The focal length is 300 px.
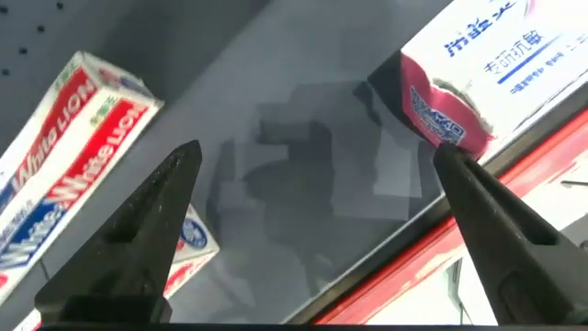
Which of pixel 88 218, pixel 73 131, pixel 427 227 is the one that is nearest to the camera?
pixel 427 227

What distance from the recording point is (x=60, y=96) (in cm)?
17.0

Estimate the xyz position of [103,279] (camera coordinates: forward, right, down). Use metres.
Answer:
(0.068, -0.044, 0.025)

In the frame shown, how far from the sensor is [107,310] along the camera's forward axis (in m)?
0.063

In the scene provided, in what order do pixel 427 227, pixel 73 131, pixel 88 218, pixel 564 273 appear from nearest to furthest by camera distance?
pixel 564 273 → pixel 427 227 → pixel 73 131 → pixel 88 218

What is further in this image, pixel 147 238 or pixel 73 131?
pixel 73 131

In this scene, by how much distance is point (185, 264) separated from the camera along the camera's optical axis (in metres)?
0.154

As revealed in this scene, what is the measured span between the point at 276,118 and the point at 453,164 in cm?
9.7

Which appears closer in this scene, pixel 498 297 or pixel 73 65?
pixel 498 297

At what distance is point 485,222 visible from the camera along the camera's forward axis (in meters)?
0.092

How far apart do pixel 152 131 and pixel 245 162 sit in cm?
7.5

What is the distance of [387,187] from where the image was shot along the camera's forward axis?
0.147 metres

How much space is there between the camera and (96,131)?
17.8cm

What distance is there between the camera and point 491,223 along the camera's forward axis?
0.089 metres

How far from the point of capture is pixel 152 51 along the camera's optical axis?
0.212m

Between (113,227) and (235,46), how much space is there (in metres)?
0.144

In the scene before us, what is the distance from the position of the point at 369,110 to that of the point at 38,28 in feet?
0.911

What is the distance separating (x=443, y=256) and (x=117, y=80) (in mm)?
204

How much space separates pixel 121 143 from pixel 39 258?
110 millimetres

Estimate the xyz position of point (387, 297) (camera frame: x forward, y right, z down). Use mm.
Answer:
(148, 47, 64)

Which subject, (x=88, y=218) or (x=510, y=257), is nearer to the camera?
(x=510, y=257)

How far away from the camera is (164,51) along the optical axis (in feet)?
0.684

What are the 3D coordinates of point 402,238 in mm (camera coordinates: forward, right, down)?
(144, 53, 33)
